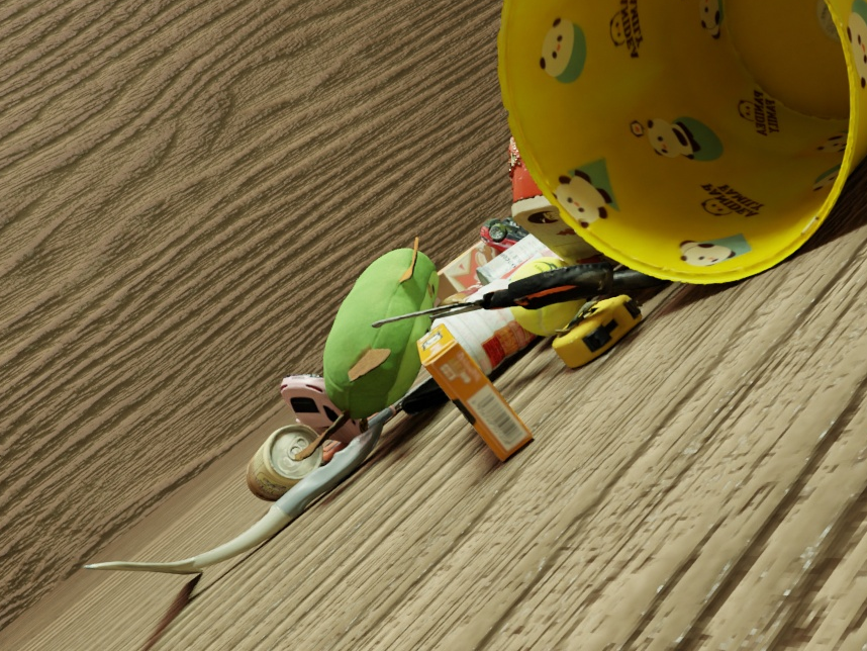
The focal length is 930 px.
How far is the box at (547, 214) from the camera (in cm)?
73.8
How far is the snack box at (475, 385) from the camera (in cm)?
60.2
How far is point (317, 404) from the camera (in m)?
0.91
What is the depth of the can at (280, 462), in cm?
95.0
